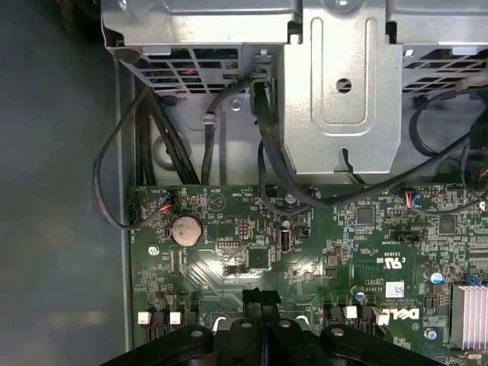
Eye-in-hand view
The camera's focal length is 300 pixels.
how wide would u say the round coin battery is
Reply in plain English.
About 0.9 inches across.

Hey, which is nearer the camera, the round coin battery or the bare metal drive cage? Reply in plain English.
The bare metal drive cage is closer to the camera.

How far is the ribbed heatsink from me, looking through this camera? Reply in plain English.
The ribbed heatsink sits about 8.1 inches away.

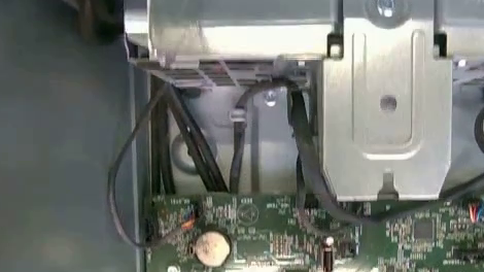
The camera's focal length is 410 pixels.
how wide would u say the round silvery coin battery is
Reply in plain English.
About 0.8 inches across.

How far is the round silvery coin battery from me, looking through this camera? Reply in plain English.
The round silvery coin battery sits about 9.2 inches away.

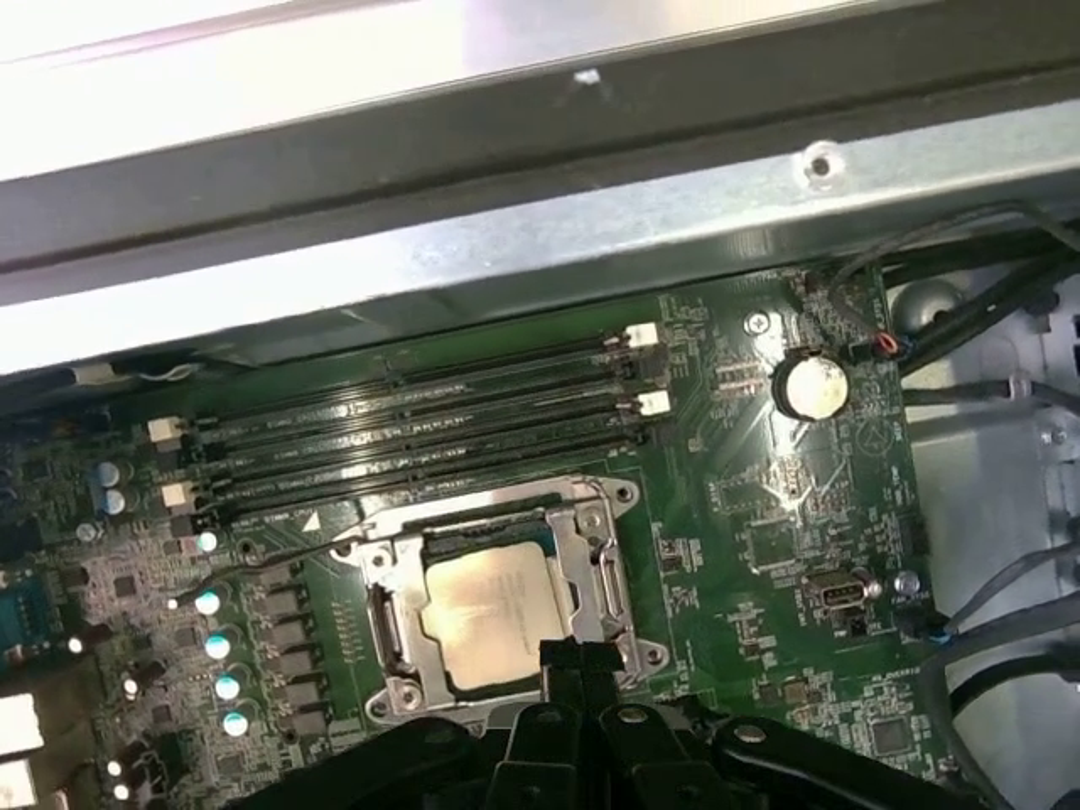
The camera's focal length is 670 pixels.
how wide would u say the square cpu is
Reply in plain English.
About 1.8 inches across.

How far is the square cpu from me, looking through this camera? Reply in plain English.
The square cpu sits about 8.5 inches away.

